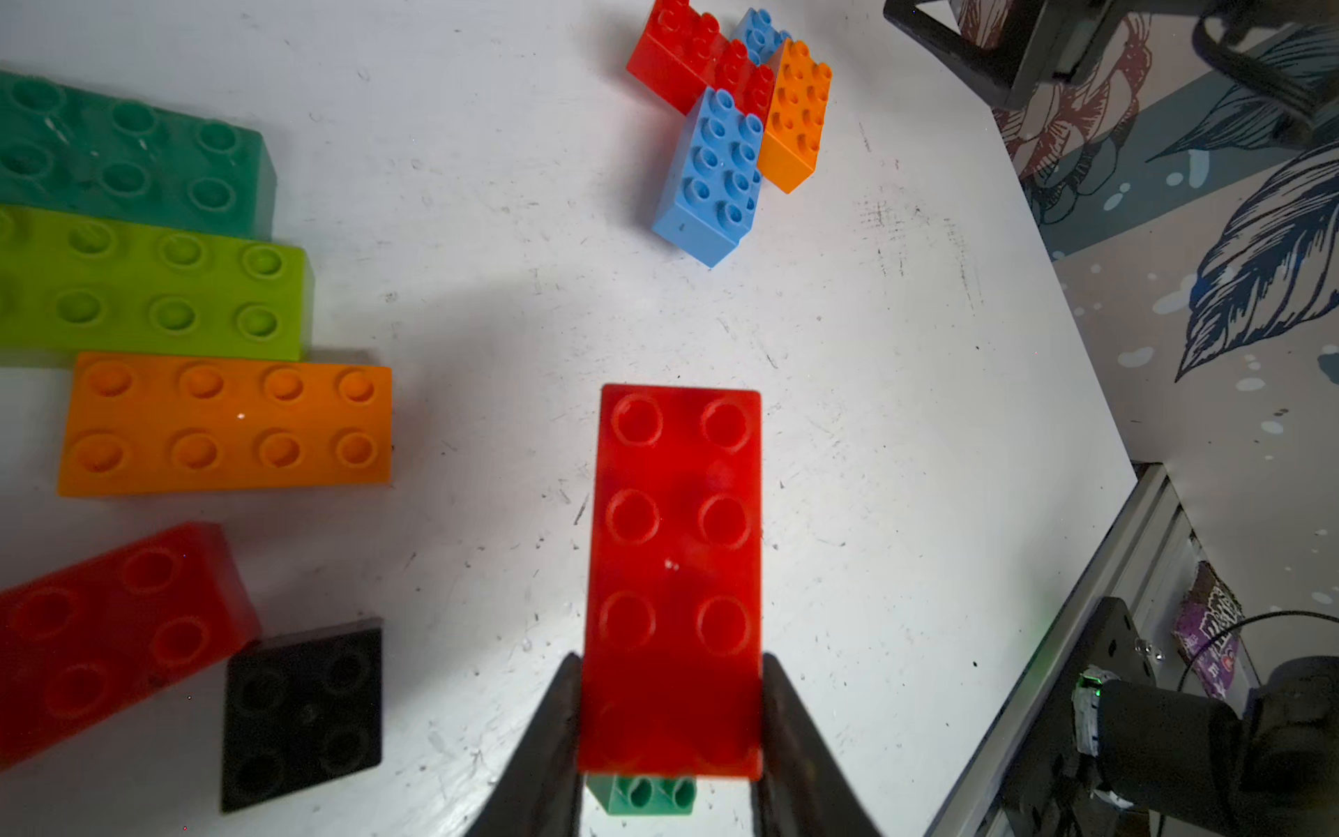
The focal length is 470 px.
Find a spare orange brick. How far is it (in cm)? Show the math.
Location: (224, 425)
Edge pixels: (224, 491), (228, 358)
Size in pixels = sqrt((228 - 224)^2 + (491 - 358)^2) = 133 px
True size: about 3.1 cm
Distance from the camera = focal length * true size / size in pixels = 470 * 3.1 / 133 = 11.0 cm
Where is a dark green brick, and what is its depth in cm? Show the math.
Location: (130, 152)
Edge pixels: (125, 220), (142, 103)
Size in pixels = sqrt((142 - 125)^2 + (220 - 103)^2) = 118 px
True size: about 3.1 cm
Distance from the camera = focal length * true size / size in pixels = 470 * 3.1 / 118 = 12.3 cm
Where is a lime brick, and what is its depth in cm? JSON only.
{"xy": [160, 282], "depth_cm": 11.7}
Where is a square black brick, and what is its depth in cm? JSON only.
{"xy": [300, 714], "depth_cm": 11.2}
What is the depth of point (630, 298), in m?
0.207
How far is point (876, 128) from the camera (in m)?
0.334
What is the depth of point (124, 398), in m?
0.109
